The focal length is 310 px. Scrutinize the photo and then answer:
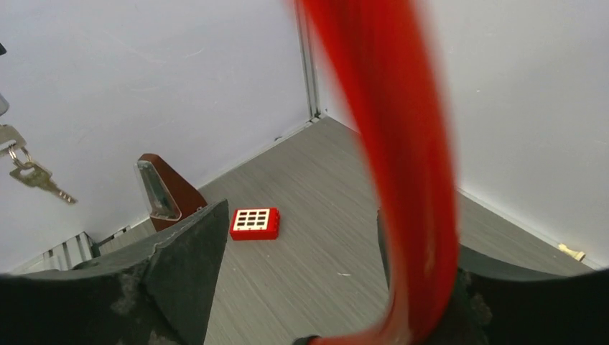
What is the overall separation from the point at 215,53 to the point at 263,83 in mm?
163

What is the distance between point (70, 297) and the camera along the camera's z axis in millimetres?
51

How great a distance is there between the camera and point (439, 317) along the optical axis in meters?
0.079

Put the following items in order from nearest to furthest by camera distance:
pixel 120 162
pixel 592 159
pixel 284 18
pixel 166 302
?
1. pixel 166 302
2. pixel 592 159
3. pixel 120 162
4. pixel 284 18

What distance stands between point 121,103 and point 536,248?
89.0 centimetres

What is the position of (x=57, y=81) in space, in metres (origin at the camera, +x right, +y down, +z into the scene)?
(-0.468, -0.173, 0.577)

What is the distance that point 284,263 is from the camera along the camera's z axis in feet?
2.060

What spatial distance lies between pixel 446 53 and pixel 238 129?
56.3 centimetres

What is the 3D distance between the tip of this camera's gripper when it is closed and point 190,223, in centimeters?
5.4

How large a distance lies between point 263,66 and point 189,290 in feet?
2.656

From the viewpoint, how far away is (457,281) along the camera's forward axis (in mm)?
70

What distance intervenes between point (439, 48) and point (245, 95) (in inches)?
19.50

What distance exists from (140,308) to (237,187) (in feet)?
2.439

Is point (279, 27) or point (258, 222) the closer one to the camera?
point (258, 222)

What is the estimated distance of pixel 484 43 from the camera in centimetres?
52.2

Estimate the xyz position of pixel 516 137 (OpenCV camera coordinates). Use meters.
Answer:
(0.384, -0.065, 0.562)

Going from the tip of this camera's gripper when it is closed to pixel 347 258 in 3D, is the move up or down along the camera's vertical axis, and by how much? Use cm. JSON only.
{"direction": "down", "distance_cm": 15.2}

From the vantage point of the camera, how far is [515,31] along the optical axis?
47.8 cm

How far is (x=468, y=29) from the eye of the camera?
1.742 ft

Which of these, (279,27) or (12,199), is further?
(279,27)

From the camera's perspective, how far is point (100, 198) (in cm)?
73.7

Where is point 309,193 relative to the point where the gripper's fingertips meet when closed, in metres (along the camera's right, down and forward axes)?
(0.012, 0.032, 0.605)

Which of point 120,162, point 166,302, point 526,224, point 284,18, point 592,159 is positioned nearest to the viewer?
point 166,302

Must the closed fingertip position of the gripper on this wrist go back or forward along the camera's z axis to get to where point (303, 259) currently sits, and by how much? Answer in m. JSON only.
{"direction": "forward", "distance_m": 0.480}

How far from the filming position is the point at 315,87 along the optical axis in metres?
0.965

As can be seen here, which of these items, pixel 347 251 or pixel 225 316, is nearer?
pixel 225 316

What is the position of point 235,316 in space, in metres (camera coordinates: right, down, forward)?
(-0.128, 0.260, 0.562)
